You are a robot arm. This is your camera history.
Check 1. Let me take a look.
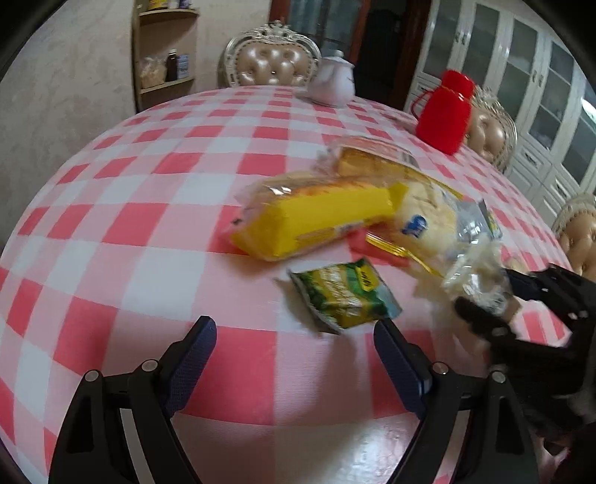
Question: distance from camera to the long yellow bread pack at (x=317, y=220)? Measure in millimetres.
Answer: The distance between the lens and the long yellow bread pack at (x=317, y=220) is 125 mm.

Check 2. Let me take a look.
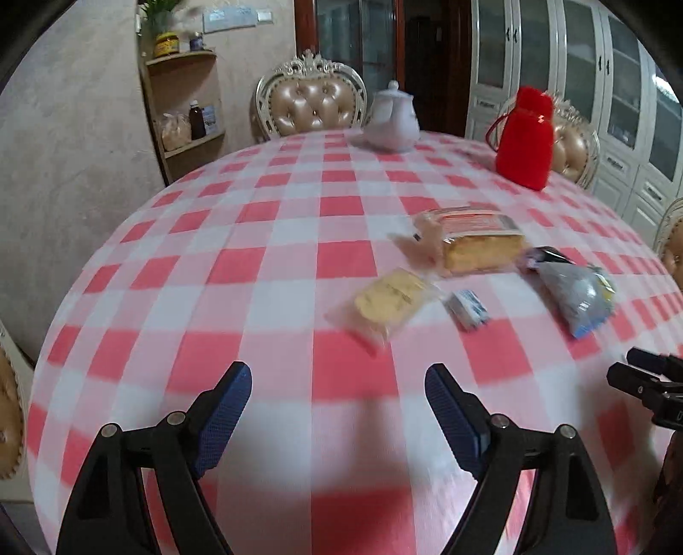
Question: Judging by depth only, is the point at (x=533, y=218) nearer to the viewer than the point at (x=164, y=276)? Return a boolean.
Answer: False

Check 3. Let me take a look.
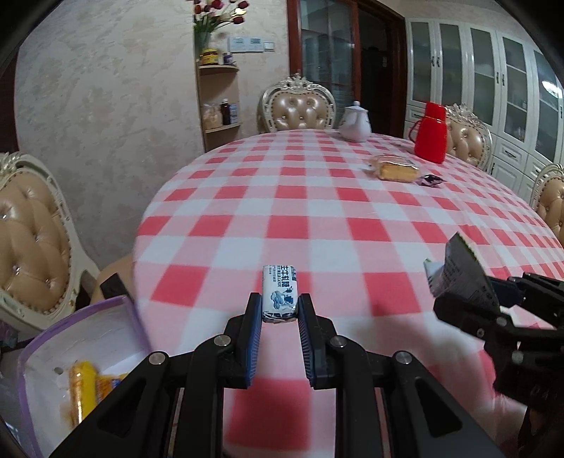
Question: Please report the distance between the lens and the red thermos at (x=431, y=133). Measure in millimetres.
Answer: The red thermos at (x=431, y=133) has a depth from the camera of 569 mm.

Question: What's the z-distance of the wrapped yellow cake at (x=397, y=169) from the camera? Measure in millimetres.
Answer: Measured from the camera, the wrapped yellow cake at (x=397, y=169) is 410 mm away.

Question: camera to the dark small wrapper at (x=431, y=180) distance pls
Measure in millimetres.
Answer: From the viewpoint of this photo, the dark small wrapper at (x=431, y=180) is 409 mm away.

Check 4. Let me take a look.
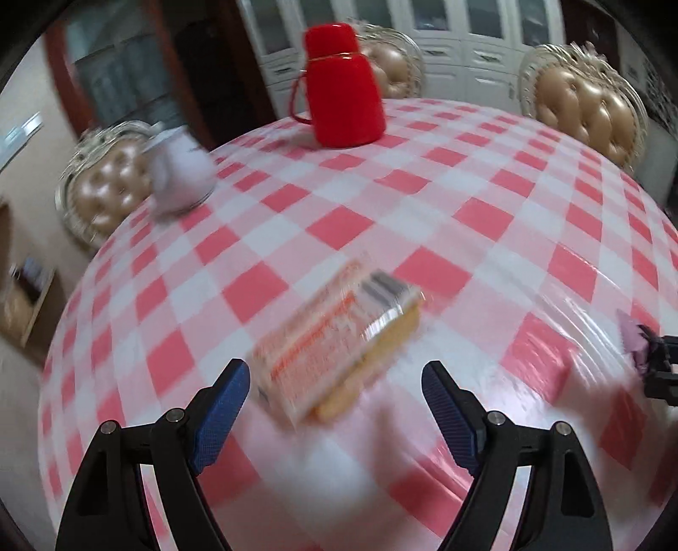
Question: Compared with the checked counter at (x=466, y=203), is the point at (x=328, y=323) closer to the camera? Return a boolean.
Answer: True

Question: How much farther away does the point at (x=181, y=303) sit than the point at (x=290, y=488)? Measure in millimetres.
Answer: With the point at (x=290, y=488) set to zero depth, the point at (x=181, y=303) sits at 121 mm.

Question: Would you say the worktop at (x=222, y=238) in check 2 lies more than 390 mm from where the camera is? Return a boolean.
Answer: False

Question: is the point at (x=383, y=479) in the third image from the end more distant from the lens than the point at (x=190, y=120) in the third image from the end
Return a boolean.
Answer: False

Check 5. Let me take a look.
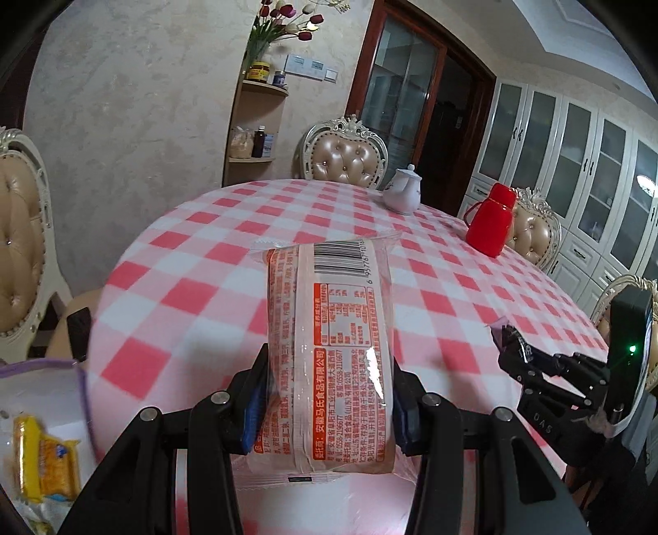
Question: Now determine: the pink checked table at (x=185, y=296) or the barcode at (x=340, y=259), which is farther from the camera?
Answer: Of the pink checked table at (x=185, y=296) and the barcode at (x=340, y=259), the more remote from the camera is the pink checked table.

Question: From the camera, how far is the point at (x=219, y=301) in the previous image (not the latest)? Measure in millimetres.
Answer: Along the camera's viewing axis, the point at (x=219, y=301) in the previous image (not the latest) is 238 mm out.

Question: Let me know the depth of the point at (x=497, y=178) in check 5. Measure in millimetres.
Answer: Along the camera's viewing axis, the point at (x=497, y=178) in check 5 is 1802 mm out.

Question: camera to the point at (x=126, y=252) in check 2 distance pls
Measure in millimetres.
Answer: The distance between the lens and the point at (x=126, y=252) in check 2 is 286 mm.

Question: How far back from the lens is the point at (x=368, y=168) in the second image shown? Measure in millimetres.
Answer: Relative to the camera, the point at (x=368, y=168) in the second image shown sits at a depth of 435 mm.

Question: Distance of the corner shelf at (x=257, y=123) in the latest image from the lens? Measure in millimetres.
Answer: In camera coordinates, the corner shelf at (x=257, y=123) in the latest image has a depth of 1091 mm.

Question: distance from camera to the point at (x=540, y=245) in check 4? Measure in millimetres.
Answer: The point at (x=540, y=245) in check 4 has a depth from the camera of 197 mm.

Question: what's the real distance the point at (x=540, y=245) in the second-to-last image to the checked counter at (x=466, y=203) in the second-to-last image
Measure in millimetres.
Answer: The distance of the point at (x=540, y=245) in the second-to-last image from the checked counter at (x=466, y=203) in the second-to-last image is about 96 mm.

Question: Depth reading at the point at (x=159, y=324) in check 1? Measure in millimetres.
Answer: Looking through the camera, the point at (x=159, y=324) in check 1 is about 122 mm away.

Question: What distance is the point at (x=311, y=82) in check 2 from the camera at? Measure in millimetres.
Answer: The point at (x=311, y=82) in check 2 has a depth from the camera of 915 mm.

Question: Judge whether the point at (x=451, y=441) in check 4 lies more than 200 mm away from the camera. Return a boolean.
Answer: False

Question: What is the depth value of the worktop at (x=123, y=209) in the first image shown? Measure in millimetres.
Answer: The estimated depth of the worktop at (x=123, y=209) in the first image shown from the camera is 182 mm.

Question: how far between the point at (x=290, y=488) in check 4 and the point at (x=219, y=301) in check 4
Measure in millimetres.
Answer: The distance separating the point at (x=290, y=488) in check 4 and the point at (x=219, y=301) in check 4 is roughly 179 mm.

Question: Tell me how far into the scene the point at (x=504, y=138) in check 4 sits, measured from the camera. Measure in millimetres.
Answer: Relative to the camera, the point at (x=504, y=138) in check 4 sits at a depth of 355 mm.

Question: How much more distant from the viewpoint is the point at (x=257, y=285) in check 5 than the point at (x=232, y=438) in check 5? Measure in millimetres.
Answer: Measured from the camera, the point at (x=257, y=285) in check 5 sits behind the point at (x=232, y=438) in check 5 by 247 mm.

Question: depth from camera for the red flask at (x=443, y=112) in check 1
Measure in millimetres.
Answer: Relative to the camera, the red flask at (x=443, y=112) in check 1 sits at a depth of 386 mm.

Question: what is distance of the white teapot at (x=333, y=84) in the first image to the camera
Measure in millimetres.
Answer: Seen from the camera, the white teapot at (x=333, y=84) in the first image lies at a depth of 430 mm.

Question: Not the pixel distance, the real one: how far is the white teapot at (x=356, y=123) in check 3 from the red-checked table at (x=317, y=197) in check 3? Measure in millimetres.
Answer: The real-world distance between the white teapot at (x=356, y=123) in check 3 and the red-checked table at (x=317, y=197) in check 3 is approximately 523 mm.

